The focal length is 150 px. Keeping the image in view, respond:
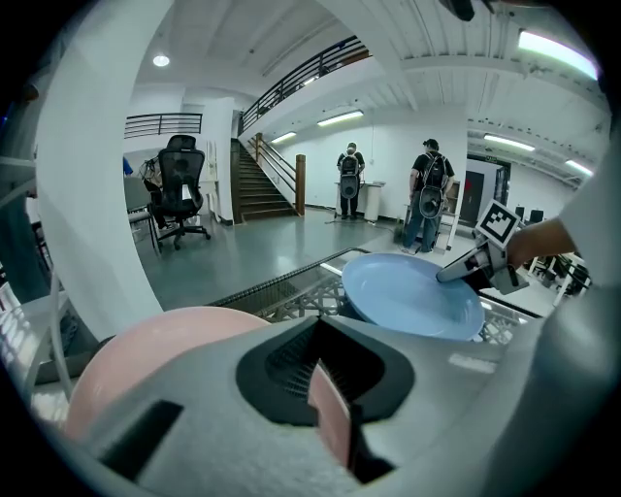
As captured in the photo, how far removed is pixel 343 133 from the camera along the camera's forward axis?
3.158 meters

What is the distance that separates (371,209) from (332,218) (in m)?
0.815

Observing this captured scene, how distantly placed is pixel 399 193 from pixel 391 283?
10.569ft

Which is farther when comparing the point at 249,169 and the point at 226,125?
the point at 249,169

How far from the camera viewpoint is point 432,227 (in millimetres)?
2063

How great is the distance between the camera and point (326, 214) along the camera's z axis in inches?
135.45

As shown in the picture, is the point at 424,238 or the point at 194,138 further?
the point at 424,238

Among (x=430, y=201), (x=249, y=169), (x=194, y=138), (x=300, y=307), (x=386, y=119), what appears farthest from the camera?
(x=249, y=169)

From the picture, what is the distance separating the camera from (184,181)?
1150 mm

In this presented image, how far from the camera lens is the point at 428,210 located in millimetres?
1779

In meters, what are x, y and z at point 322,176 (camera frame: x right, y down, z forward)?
(0.226, -1.933, 3.860)

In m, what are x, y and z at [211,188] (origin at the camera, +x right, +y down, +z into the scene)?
(-1.796, -0.983, 2.144)

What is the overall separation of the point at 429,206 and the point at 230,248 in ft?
8.581

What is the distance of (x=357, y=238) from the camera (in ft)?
6.318

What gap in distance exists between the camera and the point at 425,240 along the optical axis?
2174 millimetres

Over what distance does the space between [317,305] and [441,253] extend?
9.646 feet

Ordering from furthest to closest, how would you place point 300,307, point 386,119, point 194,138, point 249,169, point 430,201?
1. point 249,169
2. point 386,119
3. point 430,201
4. point 194,138
5. point 300,307

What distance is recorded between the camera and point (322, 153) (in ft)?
12.042

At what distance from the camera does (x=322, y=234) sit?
1992 mm

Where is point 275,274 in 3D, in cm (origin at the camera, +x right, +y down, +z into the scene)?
(-30.0, 22.1, 108.2)

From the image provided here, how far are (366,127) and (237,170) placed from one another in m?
2.973

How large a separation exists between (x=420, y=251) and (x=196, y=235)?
3386 mm

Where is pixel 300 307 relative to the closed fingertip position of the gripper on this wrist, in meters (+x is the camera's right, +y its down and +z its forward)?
(-0.031, 0.048, 0.118)

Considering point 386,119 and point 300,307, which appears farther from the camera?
point 386,119

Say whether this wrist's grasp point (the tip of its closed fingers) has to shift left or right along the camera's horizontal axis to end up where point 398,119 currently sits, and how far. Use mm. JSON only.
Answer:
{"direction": "right", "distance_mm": 1757}

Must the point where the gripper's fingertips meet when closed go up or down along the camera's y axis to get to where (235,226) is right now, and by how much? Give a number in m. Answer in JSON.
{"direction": "up", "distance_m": 0.343}

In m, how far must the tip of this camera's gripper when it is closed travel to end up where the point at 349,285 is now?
0.123
